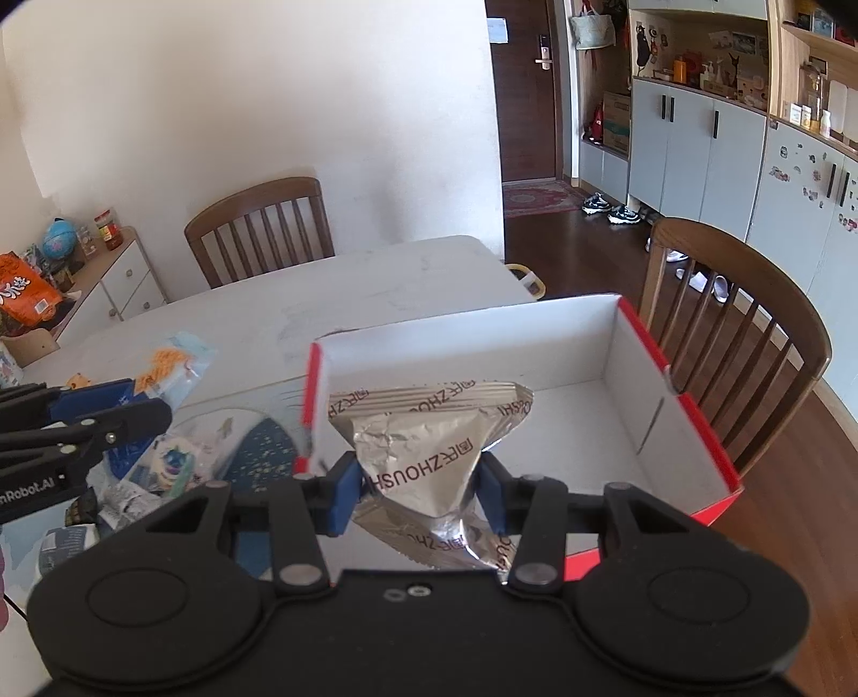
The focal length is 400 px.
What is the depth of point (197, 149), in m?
0.98
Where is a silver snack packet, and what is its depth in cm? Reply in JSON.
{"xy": [418, 441], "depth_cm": 13.9}
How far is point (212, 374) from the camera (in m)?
0.49
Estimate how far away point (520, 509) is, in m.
0.09
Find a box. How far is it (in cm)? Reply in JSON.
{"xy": [618, 105], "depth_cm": 190.8}
